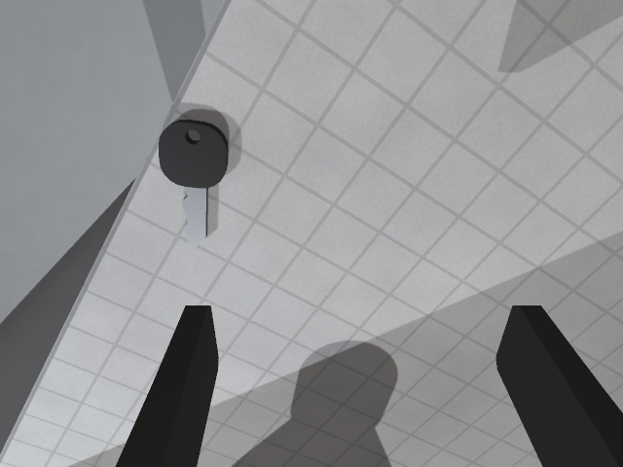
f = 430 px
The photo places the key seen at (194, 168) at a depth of 12.1 cm.
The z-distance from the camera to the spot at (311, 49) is 11.0 cm.
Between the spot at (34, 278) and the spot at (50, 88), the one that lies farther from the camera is the spot at (34, 278).
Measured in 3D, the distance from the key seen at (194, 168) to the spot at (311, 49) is 4.5 cm.
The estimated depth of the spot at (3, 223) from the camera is 116.1 cm.
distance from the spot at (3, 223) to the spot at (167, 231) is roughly 128.9 cm
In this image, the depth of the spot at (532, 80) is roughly 11.5 cm.
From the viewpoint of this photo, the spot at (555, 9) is 10.7 cm away.
